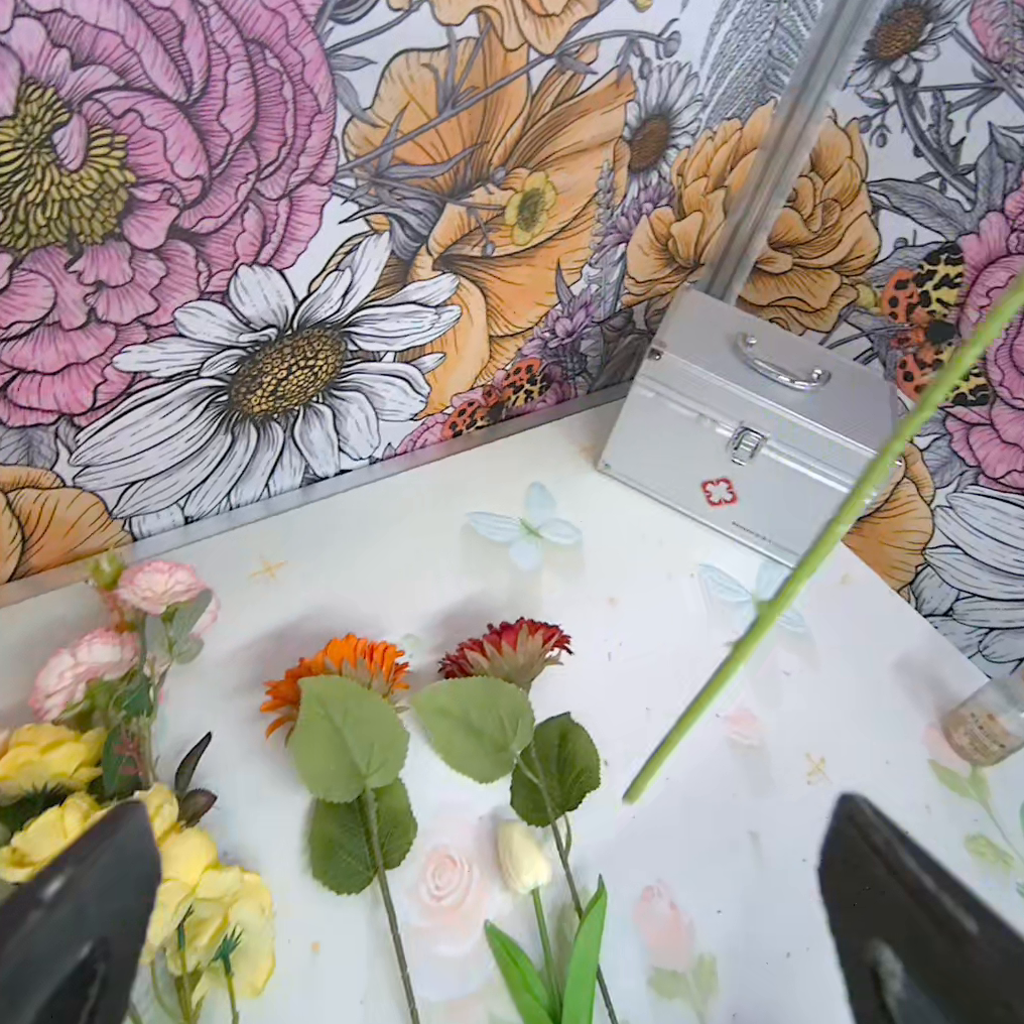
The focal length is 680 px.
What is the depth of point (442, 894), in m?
0.445
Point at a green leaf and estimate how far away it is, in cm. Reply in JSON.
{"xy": [474, 713], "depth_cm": 50.6}
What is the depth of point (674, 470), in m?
0.729
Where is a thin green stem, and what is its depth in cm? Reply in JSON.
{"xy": [367, 796], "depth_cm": 44.7}
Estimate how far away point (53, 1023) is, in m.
0.079
